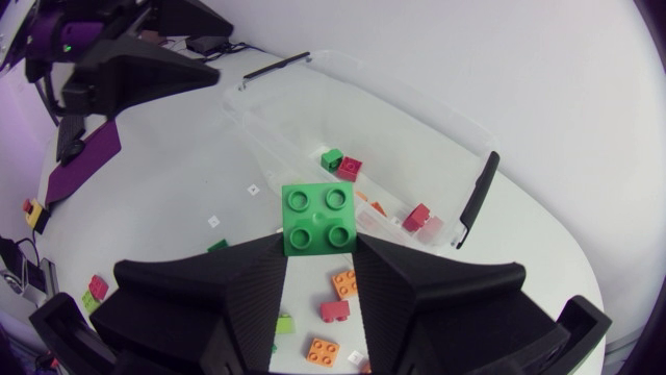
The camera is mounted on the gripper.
Estimate how far from the lens the green brick is. No need to be exact. Spell it out.
Answer:
Ten centimetres.
Width across the green brick, please. No need to be exact. Spell it out.
Answer:
Three centimetres.
